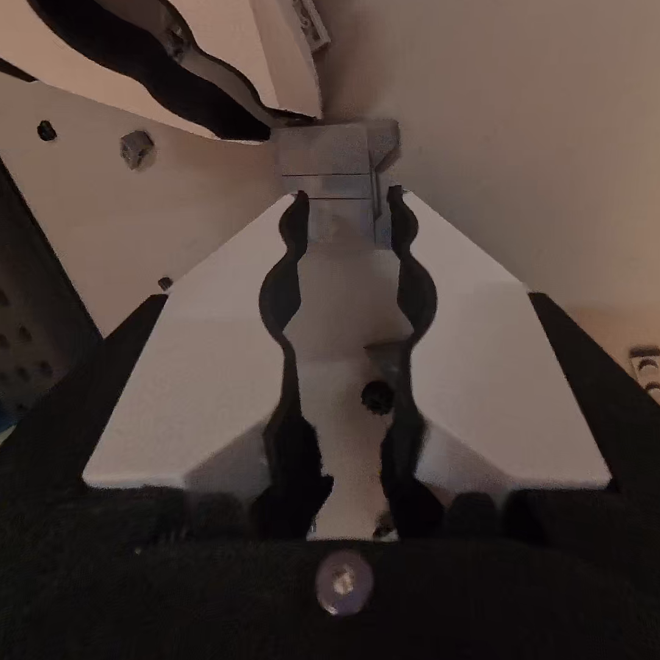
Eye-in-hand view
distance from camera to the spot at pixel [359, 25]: 13.5 cm
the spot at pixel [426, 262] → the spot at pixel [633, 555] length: 5.8 cm
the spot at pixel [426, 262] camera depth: 10.0 cm
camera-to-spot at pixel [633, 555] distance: 6.0 cm
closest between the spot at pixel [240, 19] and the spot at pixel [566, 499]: The spot at pixel [566, 499]
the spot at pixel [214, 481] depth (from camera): 6.9 cm
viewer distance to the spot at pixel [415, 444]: 7.7 cm
